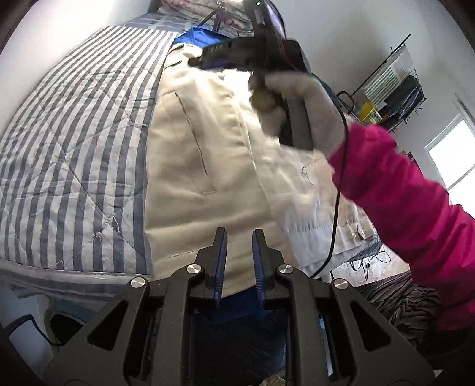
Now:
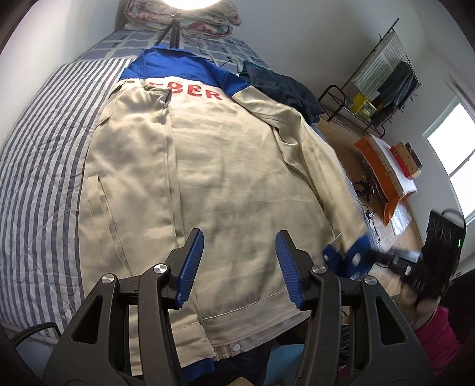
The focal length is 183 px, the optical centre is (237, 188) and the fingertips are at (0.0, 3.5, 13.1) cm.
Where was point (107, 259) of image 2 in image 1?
[186, 161]
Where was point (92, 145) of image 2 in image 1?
[166, 76]
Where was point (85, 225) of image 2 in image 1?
[161, 129]
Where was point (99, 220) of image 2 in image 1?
[180, 124]
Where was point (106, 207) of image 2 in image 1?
[186, 117]
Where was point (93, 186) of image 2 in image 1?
[171, 100]
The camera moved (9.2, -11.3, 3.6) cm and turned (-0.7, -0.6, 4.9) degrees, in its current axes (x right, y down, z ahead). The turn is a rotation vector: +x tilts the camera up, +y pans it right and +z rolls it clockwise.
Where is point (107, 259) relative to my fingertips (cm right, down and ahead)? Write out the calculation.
Same point in image 1: (186, 161)
Lens distortion: too large to triangulate
Depth: about 15.7 cm
Right of the camera: about -14.8 cm
Down from the camera: about 8.2 cm
Offset = (right, down, depth) - fingertips = (-14.8, 8.2, 15.7) - (0.0, 3.5, 13.1) = (-14.8, 4.7, 2.6) cm
If I closed now, would that point be between the fingertips? no
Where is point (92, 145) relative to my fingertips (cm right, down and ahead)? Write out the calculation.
Same point in image 1: (166, 76)
Lens distortion: too large to triangulate
Depth: about 21.6 cm
Right of the camera: about -23.0 cm
Down from the camera: about -6.7 cm
Offset = (right, down, depth) - fingertips = (-23.0, -6.7, 21.6) - (0.0, 3.5, 13.1) = (-23.0, -10.2, 8.5) cm
If I closed now, would that point be between the fingertips? no
